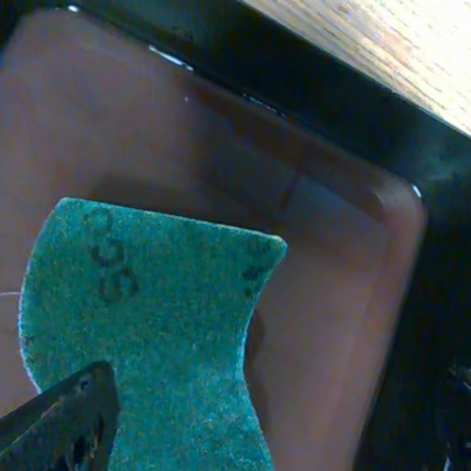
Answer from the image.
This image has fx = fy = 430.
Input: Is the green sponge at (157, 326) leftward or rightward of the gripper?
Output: It's left for the green sponge at (157, 326).
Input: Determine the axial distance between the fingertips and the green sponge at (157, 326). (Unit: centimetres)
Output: Looks like 2.7 cm.
